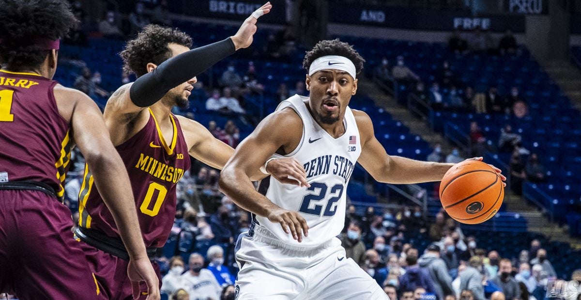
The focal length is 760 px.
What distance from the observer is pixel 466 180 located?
4.86 metres

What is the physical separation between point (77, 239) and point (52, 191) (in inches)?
46.7

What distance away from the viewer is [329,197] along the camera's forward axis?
4.63 m

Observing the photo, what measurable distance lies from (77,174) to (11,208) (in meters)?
8.07

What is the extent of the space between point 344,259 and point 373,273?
19.1 feet

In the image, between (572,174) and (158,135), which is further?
(572,174)

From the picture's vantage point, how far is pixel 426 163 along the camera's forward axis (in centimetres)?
524

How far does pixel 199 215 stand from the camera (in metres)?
10.7

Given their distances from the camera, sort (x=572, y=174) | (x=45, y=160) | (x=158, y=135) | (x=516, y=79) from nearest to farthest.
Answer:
(x=45, y=160)
(x=158, y=135)
(x=572, y=174)
(x=516, y=79)

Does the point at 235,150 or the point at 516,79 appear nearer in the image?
the point at 235,150

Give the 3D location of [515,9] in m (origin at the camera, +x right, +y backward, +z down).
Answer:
(5.92, -20.00, -3.68)

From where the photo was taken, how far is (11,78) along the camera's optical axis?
3086mm

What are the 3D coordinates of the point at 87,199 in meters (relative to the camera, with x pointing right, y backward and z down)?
(-1.11, -4.18, 0.27)

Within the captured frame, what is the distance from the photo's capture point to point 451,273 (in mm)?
11312

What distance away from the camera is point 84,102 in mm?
3100

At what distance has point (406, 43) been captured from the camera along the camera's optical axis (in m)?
22.6

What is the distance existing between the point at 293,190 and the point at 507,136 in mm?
14128

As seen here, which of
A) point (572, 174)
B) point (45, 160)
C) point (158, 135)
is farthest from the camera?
point (572, 174)

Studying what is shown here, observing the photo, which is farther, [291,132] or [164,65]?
[291,132]

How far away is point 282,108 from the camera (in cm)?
473

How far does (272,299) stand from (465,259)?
8620 millimetres

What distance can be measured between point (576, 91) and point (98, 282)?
20.5m

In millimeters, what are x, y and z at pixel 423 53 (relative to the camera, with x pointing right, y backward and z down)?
(3873, -22188, -2807)
